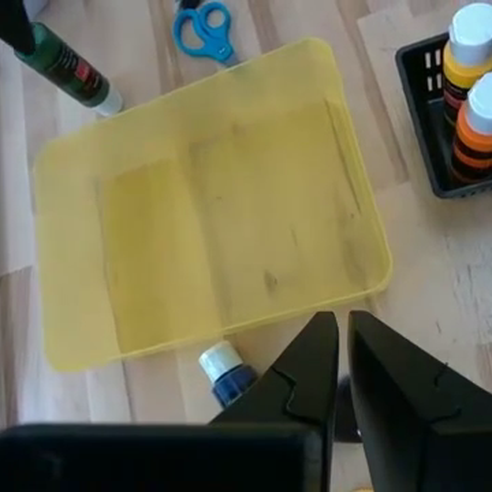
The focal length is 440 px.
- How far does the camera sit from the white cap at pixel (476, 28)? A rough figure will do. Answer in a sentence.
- Looking through the camera, the white cap at pixel (476, 28) is about 0.24 m away.
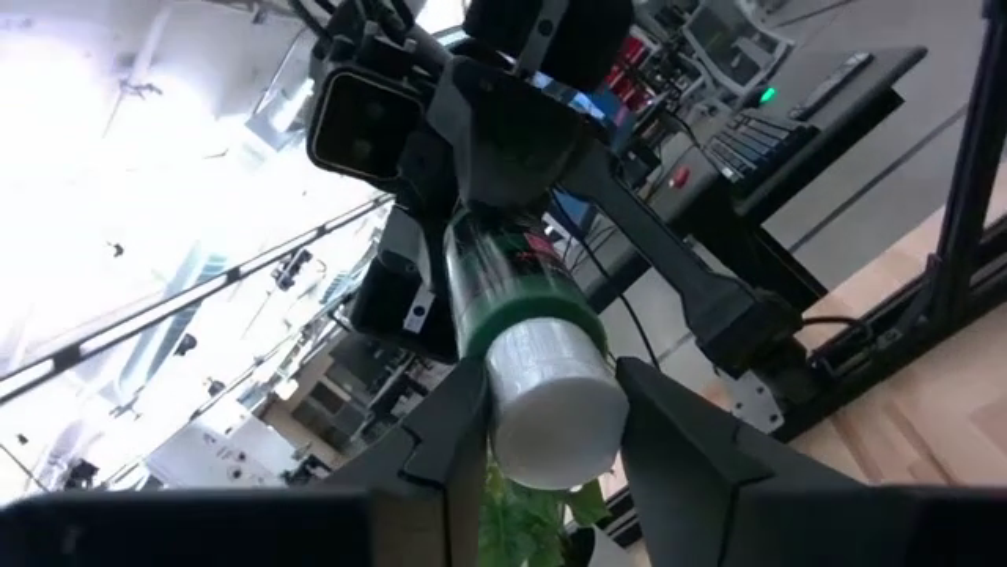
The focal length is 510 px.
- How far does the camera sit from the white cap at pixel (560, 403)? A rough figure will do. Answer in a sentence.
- Looking through the camera, the white cap at pixel (560, 403) is about 0.09 m away.
